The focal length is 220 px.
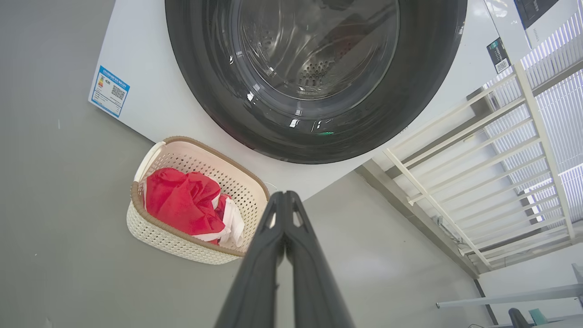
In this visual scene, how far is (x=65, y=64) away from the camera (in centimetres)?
54.5

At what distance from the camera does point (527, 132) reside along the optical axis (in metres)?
1.406

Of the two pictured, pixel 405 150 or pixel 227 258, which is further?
pixel 405 150

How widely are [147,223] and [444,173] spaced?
76.38 inches

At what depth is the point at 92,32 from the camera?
0.658 meters

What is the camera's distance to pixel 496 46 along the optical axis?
0.367 metres

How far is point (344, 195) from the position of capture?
4.006 feet

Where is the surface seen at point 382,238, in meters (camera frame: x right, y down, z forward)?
(0.504, 0.441, 1.231)

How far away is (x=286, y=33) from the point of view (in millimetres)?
428

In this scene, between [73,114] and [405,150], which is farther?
[405,150]

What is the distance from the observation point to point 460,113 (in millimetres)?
1414

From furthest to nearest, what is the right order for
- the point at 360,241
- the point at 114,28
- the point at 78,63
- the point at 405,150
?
the point at 405,150 → the point at 360,241 → the point at 78,63 → the point at 114,28

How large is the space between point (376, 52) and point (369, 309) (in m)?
0.859

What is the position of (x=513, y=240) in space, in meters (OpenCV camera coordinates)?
(1.929, 0.711, 1.852)

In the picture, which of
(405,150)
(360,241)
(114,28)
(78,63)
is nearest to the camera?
(114,28)

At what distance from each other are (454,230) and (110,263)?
2405 millimetres

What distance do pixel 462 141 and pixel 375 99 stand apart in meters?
1.498

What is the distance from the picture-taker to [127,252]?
1.371 feet

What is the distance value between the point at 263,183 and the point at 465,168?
1736 millimetres

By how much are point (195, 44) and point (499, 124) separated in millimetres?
1842

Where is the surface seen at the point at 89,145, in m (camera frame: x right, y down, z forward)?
(-0.451, -0.031, 0.483)

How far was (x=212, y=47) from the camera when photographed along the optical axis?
39.4cm

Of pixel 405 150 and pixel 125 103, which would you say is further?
pixel 405 150
